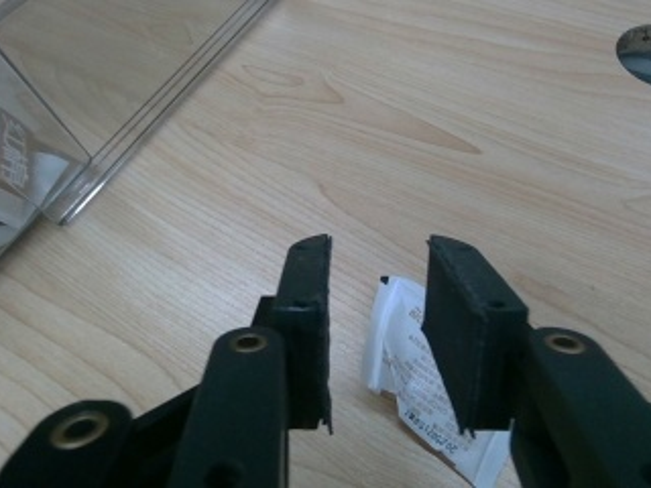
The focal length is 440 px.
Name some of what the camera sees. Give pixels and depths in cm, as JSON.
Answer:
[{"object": "white packet", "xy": [409, 375], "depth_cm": 15.1}]

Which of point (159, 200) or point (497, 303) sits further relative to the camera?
point (159, 200)

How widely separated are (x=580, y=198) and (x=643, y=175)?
0.104ft

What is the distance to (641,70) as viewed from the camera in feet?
0.764

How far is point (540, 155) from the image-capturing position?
196 millimetres

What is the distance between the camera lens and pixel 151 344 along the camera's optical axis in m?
0.170

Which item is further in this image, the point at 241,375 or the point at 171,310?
the point at 171,310

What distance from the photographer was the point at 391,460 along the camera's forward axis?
14.5cm

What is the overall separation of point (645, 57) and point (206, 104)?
0.787 feet

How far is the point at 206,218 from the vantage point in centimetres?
19.5

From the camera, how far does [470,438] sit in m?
0.143

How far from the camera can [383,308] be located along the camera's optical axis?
0.160 m

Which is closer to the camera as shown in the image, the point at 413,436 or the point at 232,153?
the point at 413,436

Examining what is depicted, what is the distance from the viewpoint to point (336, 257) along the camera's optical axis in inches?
7.13

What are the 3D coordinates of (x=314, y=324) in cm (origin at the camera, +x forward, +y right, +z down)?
(7.5, -0.2, 1.4)

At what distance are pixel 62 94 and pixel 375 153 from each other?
17.2 cm

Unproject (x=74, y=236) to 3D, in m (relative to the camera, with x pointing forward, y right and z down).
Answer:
(0.196, -0.110, -0.003)

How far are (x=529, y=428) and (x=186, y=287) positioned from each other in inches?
5.63
